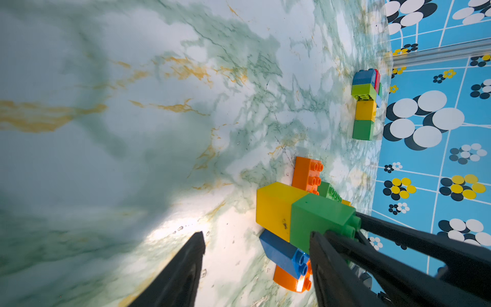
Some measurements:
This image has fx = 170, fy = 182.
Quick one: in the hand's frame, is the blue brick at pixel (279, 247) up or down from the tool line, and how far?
down 2.6 in
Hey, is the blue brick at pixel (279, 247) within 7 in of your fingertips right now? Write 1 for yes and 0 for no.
1
